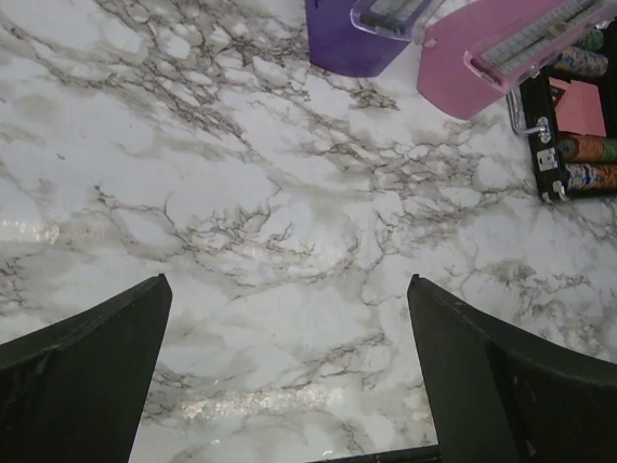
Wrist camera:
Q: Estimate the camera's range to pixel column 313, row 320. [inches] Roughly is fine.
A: around 16 in
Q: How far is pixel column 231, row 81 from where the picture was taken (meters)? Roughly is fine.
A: around 0.40 m
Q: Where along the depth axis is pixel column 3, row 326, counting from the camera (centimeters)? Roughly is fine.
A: around 28 cm
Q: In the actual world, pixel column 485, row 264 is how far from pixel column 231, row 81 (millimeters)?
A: around 379 mm
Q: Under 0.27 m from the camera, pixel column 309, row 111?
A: no
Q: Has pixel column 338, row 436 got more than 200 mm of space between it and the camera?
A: yes
